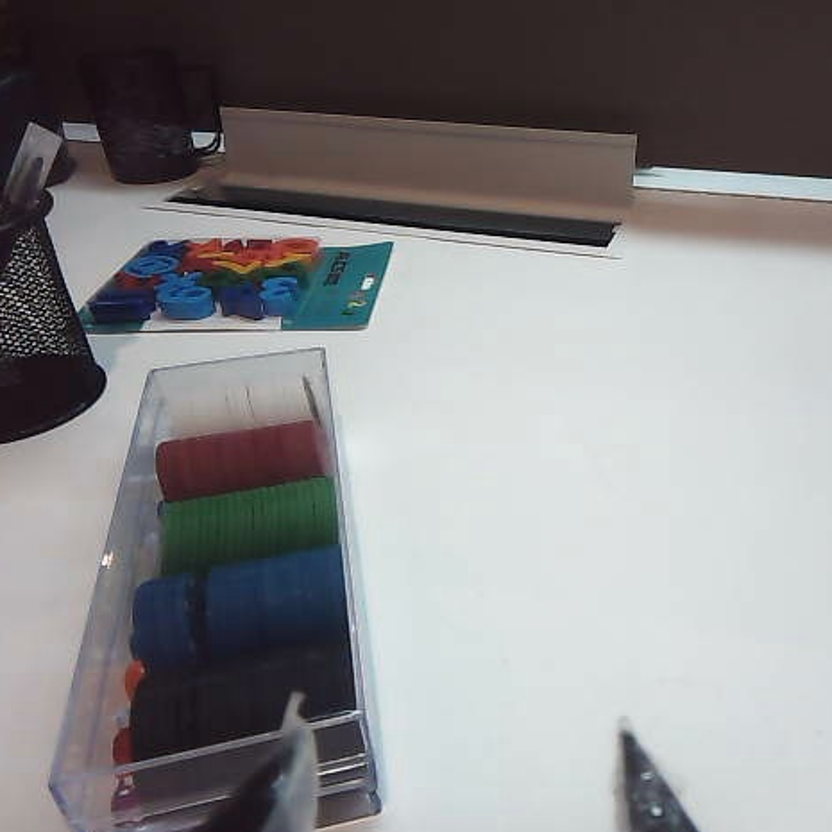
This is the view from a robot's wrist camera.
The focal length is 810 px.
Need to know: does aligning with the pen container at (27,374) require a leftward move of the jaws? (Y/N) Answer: Y
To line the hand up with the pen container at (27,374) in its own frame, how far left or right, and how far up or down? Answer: 23.4 cm to the left; 9.7 cm down
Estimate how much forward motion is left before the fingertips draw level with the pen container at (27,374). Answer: 27.1 cm
